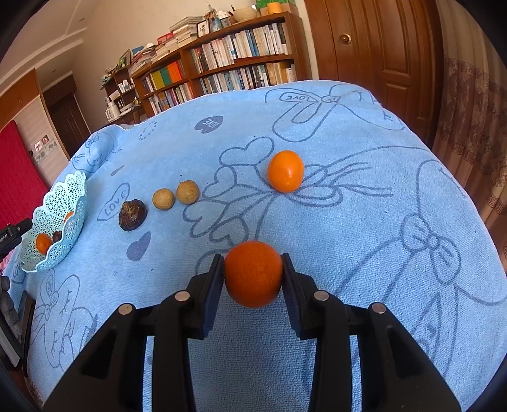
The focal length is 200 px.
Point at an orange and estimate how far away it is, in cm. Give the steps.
Location: (252, 265)
Endpoints: (224, 273), (282, 273)
Size in pixels = 282 − 224 = 58 px
Real size ≈ 3.1 cm
Depth = focal length × real size / size in pixels = 200 × 3.1 / 58 = 10.7 cm
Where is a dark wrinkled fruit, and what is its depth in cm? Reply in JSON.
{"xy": [132, 213], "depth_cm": 19.4}
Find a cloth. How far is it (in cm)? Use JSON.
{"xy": [377, 222], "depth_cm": 14.1}
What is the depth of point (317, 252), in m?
0.138
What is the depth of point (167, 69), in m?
1.263
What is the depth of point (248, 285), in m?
0.095
